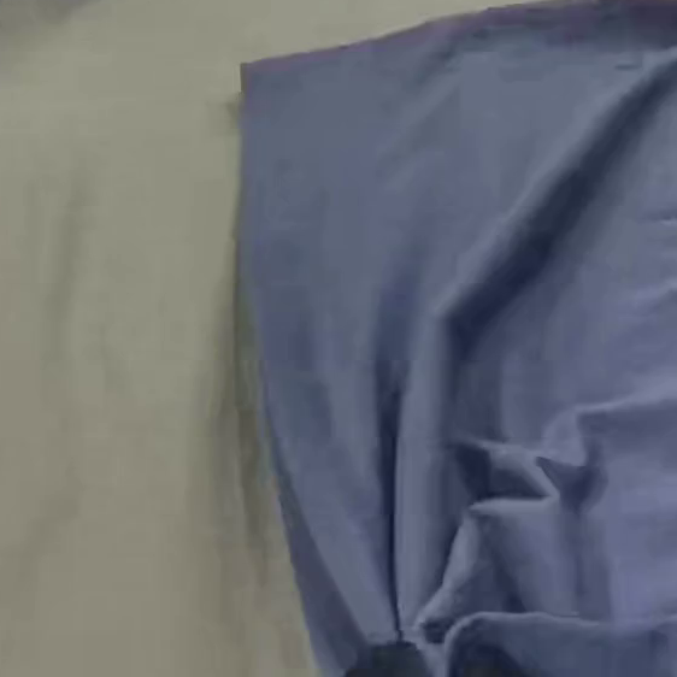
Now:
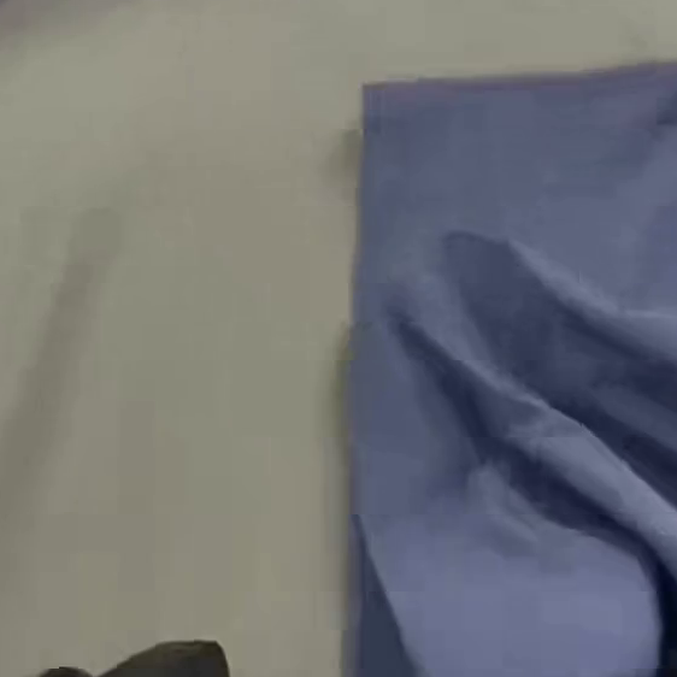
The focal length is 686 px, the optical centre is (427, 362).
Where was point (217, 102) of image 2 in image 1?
[128, 94]
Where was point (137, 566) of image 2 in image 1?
[114, 313]
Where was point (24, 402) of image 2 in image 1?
[35, 267]
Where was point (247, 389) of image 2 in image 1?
[167, 231]
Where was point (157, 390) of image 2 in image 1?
[116, 242]
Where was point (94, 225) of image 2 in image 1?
[58, 177]
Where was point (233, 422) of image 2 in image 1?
[160, 246]
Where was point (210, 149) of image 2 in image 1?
[128, 122]
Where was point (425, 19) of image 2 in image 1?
[274, 15]
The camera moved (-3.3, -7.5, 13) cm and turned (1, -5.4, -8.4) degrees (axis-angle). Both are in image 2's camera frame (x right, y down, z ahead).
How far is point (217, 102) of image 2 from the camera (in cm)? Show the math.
Same point in image 1: (128, 94)
Lens distortion: too large to triangulate
Estimated depth ≈ 32.0 cm
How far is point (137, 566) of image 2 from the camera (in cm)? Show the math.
Same point in image 1: (114, 313)
Lens distortion: too large to triangulate
Estimated depth ≈ 13.6 cm
